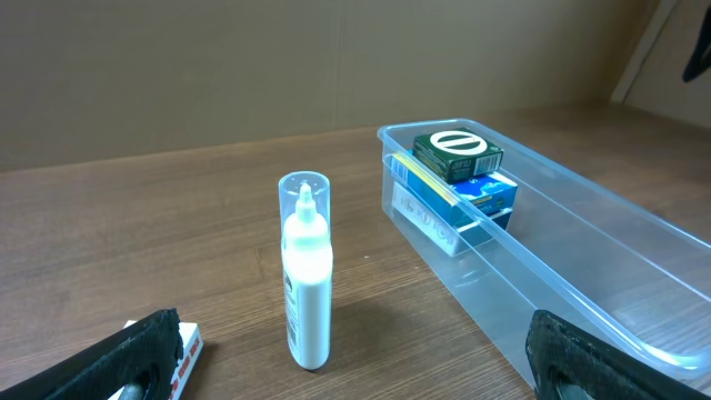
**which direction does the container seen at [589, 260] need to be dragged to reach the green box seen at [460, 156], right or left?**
left

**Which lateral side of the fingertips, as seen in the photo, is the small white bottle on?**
left

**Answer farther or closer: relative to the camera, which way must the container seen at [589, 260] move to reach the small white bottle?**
closer

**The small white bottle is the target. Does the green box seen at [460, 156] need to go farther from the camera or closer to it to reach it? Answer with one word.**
closer

